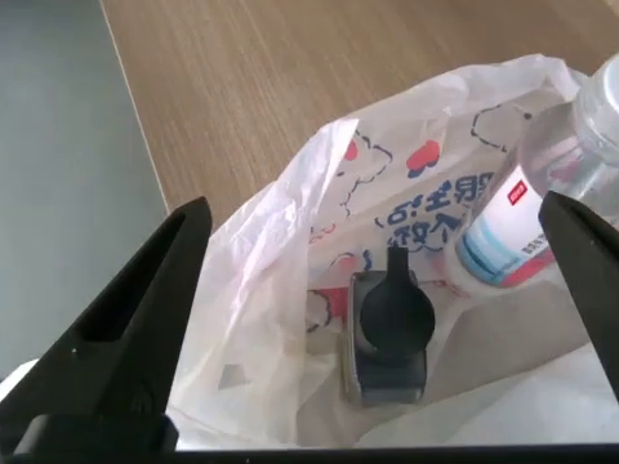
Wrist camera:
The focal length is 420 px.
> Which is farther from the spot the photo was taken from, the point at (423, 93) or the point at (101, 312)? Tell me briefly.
That would be the point at (423, 93).
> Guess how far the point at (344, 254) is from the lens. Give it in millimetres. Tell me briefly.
274 mm, roughly.
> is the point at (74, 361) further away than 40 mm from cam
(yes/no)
Yes
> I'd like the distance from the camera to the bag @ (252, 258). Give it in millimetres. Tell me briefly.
Depth: 211 mm.
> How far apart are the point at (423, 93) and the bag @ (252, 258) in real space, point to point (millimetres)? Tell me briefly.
Straight line: 130 mm.
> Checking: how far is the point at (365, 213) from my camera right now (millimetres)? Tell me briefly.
The point at (365, 213) sits about 267 mm away.
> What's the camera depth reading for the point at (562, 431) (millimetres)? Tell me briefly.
It's 237 mm away.
